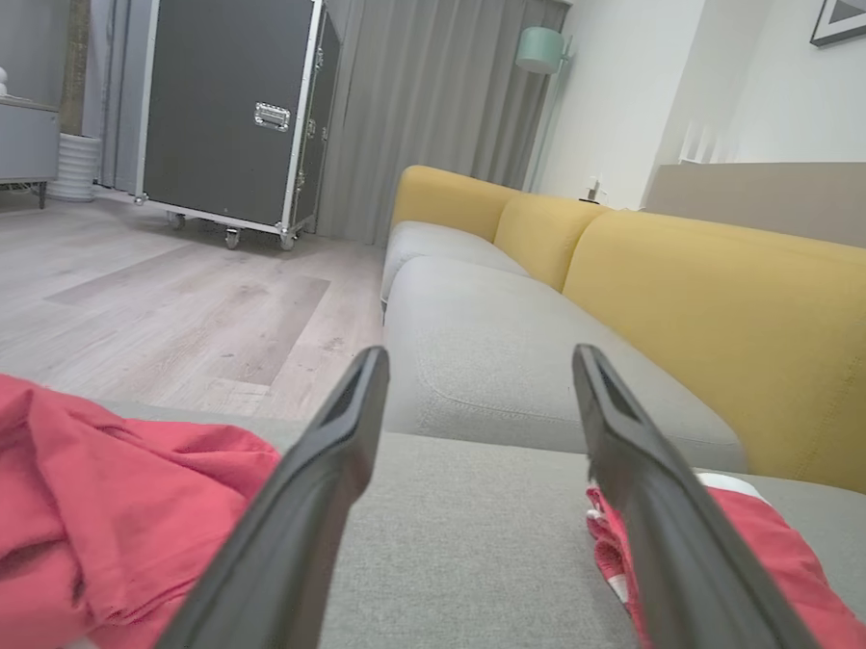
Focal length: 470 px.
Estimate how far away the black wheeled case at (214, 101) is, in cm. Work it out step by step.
Real size ≈ 72.9 cm
Edge pixels: (145, 95), (309, 110)
Size in pixels = √((309 − 145)² + (110 − 95)²) = 165 px
Distance from the camera = focal length × real size / size in pixels = 470 × 72.9 / 165 = 207.7 cm
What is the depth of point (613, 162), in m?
2.210
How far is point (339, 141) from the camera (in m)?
3.303
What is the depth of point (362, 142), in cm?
333.0
